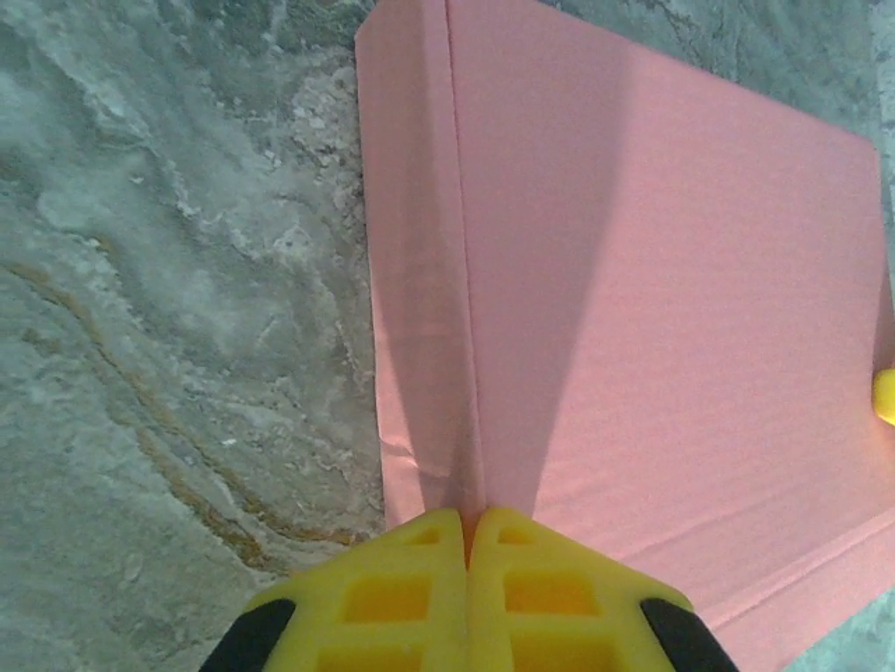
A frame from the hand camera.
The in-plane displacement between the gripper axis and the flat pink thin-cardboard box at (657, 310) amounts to forty-four millimetres right and twenty-four millimetres up.
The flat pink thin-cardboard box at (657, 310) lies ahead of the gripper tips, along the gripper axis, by forty-six millimetres.
